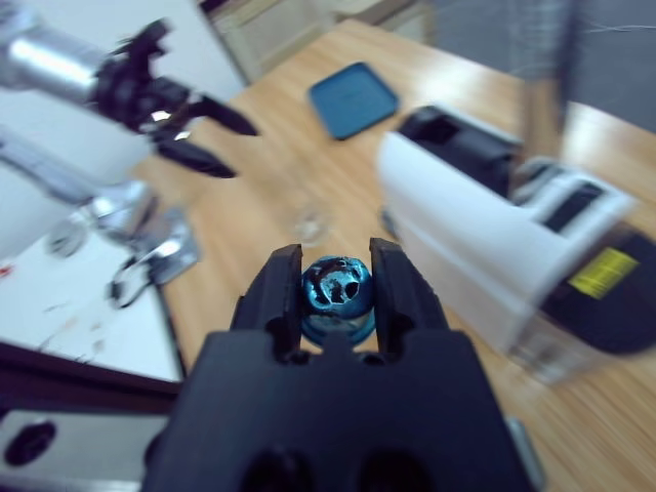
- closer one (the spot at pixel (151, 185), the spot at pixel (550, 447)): the spot at pixel (550, 447)
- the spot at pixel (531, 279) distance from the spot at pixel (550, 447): 224 millimeters
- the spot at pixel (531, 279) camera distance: 217 millimeters
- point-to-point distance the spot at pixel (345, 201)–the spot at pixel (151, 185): 554 millimeters
